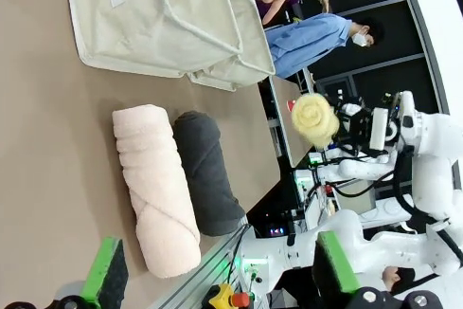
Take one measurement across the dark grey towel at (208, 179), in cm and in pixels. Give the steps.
True span ≈ 20.6 cm
Opposite edges: (187, 112), (225, 233)
Span in the image = sqrt((225 - 187)^2 + (233 - 112)^2) = 127 px
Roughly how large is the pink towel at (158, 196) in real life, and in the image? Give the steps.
True span ≈ 20.9 cm
Opposite edges: (137, 107), (177, 274)
Span in the image = sqrt((177 - 137)^2 + (274 - 107)^2) = 172 px
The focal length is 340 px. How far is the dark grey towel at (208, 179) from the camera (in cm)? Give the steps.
Distance from the camera = focal length * true span / span in the image = 340 * 20.6 / 127 = 55.1 cm
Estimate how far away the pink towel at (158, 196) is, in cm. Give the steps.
Distance from the camera = focal length * true span / span in the image = 340 * 20.9 / 172 = 41.3 cm
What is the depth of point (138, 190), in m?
0.401
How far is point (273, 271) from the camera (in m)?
1.021
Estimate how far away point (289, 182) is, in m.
2.038
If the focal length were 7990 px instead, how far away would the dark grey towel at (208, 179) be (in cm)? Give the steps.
Distance from the camera = focal length * true span / span in the image = 7990 * 20.6 / 127 = 1296.0 cm
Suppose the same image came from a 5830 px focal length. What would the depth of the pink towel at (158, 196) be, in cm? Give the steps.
Distance from the camera = focal length * true span / span in the image = 5830 * 20.9 / 172 = 708.4 cm
